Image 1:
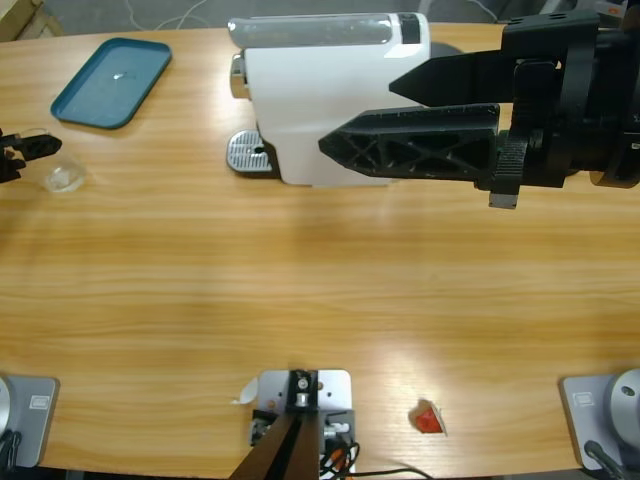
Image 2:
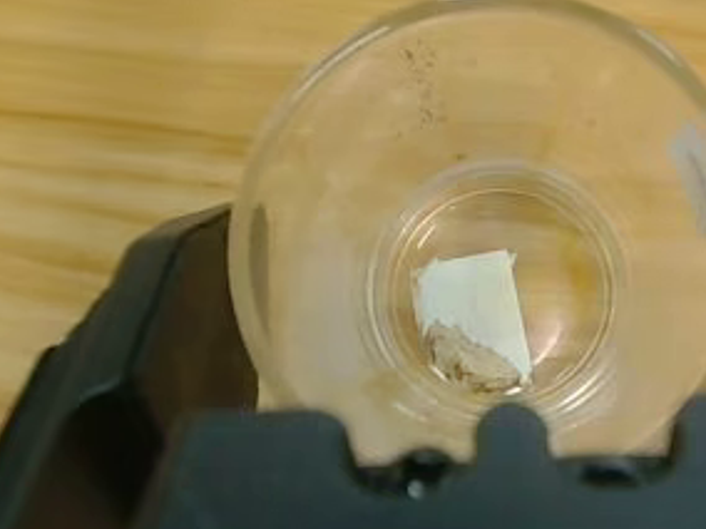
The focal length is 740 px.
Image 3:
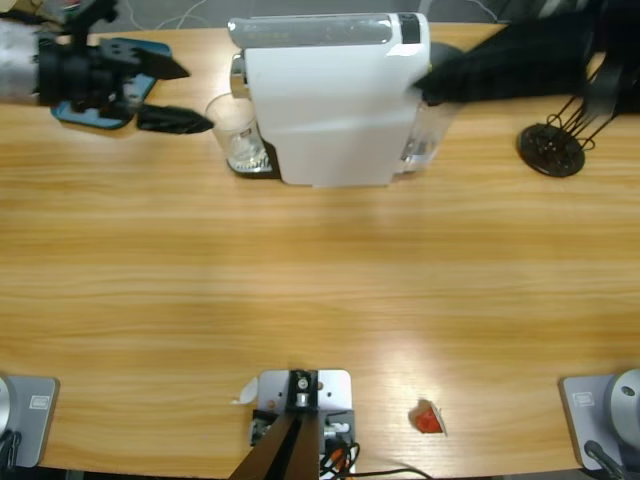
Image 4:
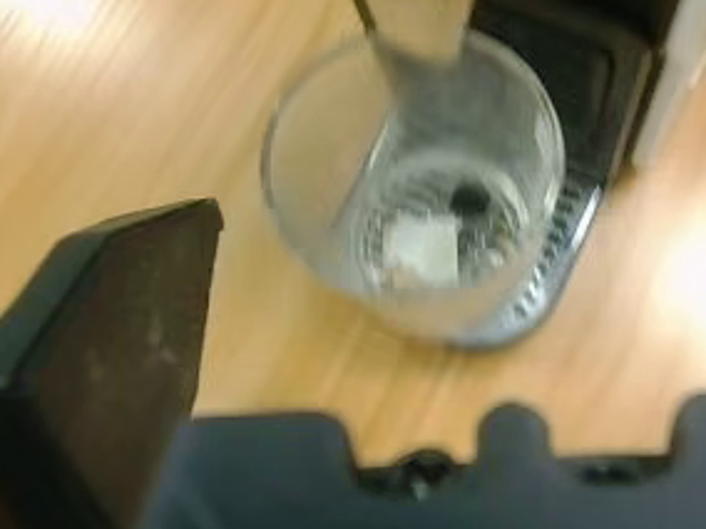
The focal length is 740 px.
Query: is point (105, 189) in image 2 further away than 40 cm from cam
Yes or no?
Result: no
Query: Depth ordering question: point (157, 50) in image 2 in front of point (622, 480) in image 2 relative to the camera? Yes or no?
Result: no
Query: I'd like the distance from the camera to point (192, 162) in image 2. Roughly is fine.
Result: 20 cm
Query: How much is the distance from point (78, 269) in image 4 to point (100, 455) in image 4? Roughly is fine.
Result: 2 cm
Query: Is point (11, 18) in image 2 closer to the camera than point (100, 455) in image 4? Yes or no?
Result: no
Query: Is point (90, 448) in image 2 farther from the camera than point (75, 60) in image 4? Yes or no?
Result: no
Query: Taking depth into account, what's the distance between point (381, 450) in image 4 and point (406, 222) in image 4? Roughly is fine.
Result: 8 cm
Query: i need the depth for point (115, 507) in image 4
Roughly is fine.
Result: 10 cm
